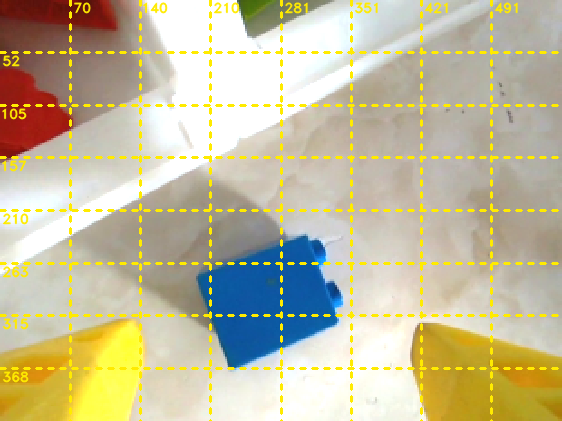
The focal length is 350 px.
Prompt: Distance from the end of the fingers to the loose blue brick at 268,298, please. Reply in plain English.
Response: 1.8 cm away.

